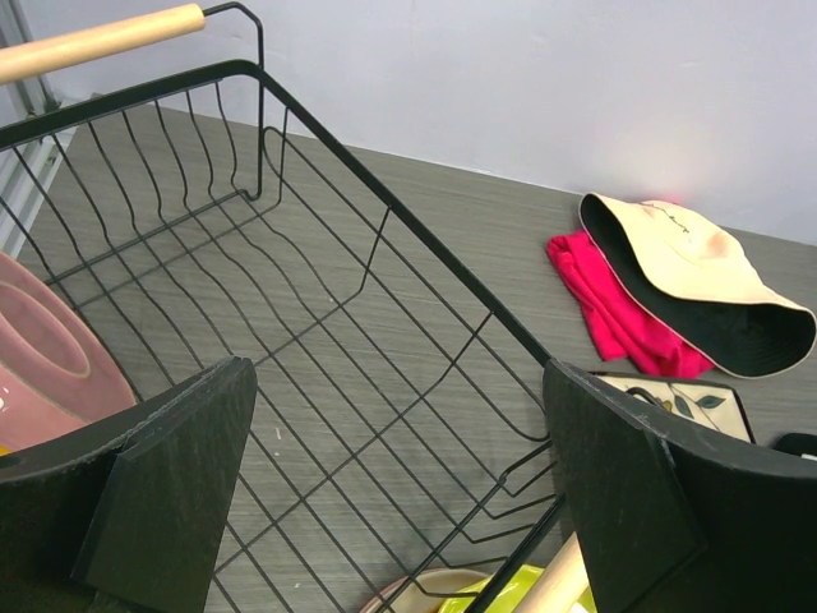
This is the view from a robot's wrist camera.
Ignoring sideways offset, the wooden handle at pixel (60, 51) is ahead of the fingertips along the tool axis by 257 mm.
To line up with the wooden handle at pixel (60, 51), the gripper must shift left.
